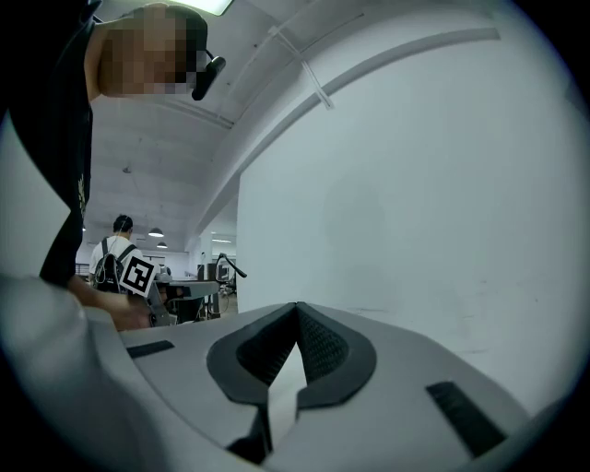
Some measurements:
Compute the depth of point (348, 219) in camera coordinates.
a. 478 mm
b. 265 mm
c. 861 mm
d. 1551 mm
a. 478 mm
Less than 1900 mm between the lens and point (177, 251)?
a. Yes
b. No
b. No
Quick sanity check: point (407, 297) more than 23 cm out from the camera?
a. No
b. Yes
b. Yes
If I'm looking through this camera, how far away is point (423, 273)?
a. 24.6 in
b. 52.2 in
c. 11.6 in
c. 11.6 in
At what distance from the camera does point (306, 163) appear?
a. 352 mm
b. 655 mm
b. 655 mm
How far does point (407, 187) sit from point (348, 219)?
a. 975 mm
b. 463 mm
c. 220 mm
c. 220 mm
